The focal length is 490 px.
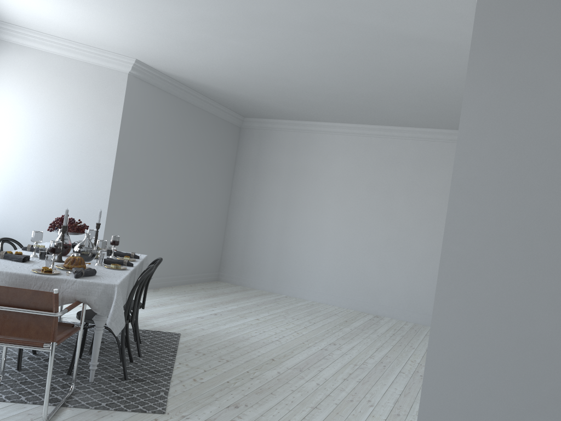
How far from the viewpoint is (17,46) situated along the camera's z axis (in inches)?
243

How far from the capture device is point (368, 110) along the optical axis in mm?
7722

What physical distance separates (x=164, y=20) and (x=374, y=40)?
7.26ft

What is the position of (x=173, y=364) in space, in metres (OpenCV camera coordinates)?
(-0.96, 1.39, 4.39)

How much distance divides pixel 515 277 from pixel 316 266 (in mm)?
7247

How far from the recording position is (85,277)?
3.45 meters

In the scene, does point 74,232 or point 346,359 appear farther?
point 346,359

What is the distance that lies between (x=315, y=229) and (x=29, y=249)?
567 centimetres

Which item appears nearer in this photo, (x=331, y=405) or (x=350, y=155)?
(x=331, y=405)

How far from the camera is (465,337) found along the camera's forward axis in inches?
77.6

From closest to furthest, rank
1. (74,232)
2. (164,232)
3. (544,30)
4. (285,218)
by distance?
(544,30) < (74,232) < (164,232) < (285,218)

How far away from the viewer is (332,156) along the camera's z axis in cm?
915

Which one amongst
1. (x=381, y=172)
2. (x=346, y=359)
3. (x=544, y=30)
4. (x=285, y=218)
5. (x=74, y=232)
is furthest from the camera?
(x=285, y=218)

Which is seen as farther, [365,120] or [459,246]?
[365,120]

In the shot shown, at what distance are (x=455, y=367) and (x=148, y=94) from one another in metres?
6.41

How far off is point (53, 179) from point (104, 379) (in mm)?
3573

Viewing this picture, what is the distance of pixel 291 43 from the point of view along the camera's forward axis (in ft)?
17.3

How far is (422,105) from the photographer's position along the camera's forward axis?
6981mm

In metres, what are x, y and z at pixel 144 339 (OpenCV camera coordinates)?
(-1.41, 1.34, 5.04)

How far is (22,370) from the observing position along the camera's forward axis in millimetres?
3750

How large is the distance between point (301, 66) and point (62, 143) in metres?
3.34

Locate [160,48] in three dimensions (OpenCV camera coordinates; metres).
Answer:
(-1.51, -2.04, 6.12)

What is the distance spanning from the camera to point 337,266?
8958 millimetres
